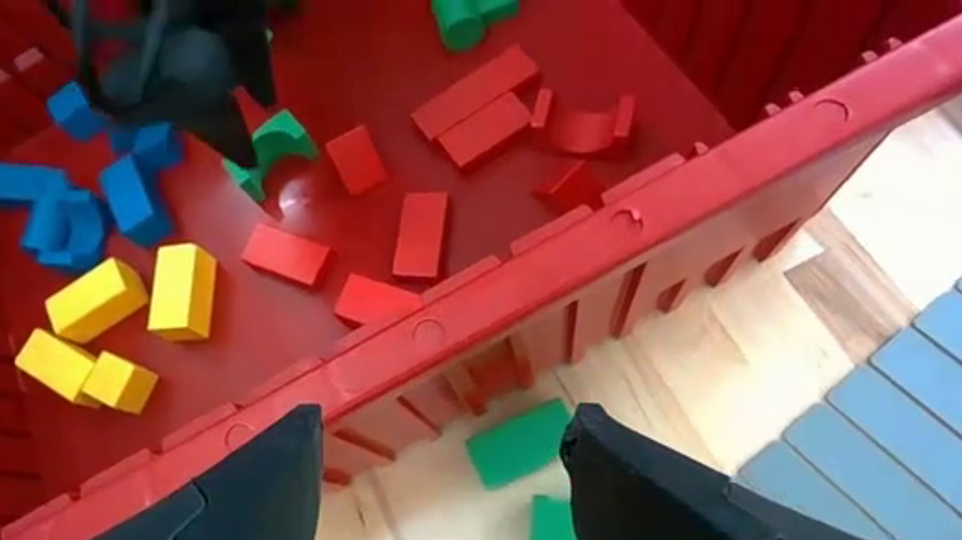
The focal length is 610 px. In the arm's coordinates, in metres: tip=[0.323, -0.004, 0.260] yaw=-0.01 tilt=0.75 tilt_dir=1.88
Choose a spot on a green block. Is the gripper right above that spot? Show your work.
Green block: pixel (515, 448)
Spot straight below the gripper: (543, 506)
Gap right in the picture ~ -0.012 m
Gap up in the picture ~ 0.033 m
Picture right, in the arm's axes = (cos(yaw), sin(yaw)) = (cos(-0.01), sin(-0.01)) = (1.000, -0.010)
Picture up, in the arm's axes = (-sin(yaw), cos(yaw)) = (0.010, 1.000)
Move = gap right * picture right + gap up * picture up = -0.012 * (1.000, -0.010) + 0.033 * (0.010, 1.000) = (-0.012, 0.033) m
New position = tip + move = (0.323, -0.004) + (-0.012, 0.033) = (0.311, 0.029) m
Length of the move = sqrt((-0.012)**2 + 0.033**2) = 0.035 m
Lined up (within 0.02 m)? 0.035 >= 0.02, so no
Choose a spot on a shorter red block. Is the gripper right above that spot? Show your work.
Shorter red block: pixel (283, 253)
Spot straight below the gripper: (543, 506)
Gap right in the picture ~ -0.161 m
Gap up in the picture ~ 0.170 m
Picture right, in the arm's axes = (cos(yaw), sin(yaw)) = (cos(-0.01), sin(-0.01)) = (1.000, -0.010)
Picture up, in the arm's axes = (-sin(yaw), cos(yaw)) = (0.010, 1.000)
Move = gap right * picture right + gap up * picture up = -0.161 * (1.000, -0.010) + 0.170 * (0.010, 1.000) = (-0.159, 0.172) m
New position = tip + move = (0.323, -0.004) + (-0.159, 0.172) = (0.164, 0.168) m
Length of the move = sqrt((-0.159)**2 + 0.172**2) = 0.234 m
Lined up (within 0.02 m)? 0.234 >= 0.02, so no
